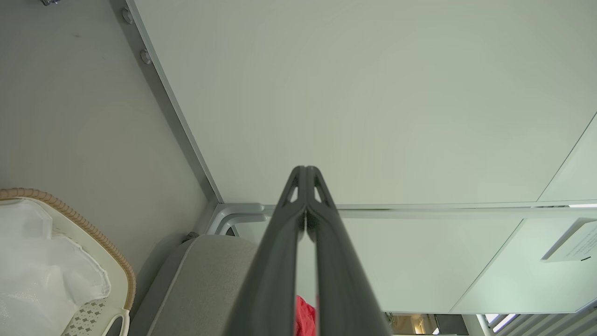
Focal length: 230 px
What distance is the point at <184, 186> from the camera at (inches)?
roughly 33.0 inches
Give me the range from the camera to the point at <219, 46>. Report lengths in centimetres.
roughly 56.5 centimetres
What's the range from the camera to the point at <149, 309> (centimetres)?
roughly 59.2 centimetres
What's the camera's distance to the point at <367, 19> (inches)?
roughly 20.0 inches
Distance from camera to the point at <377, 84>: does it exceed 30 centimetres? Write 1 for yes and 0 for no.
1
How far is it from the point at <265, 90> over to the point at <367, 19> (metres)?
roughly 0.301 metres
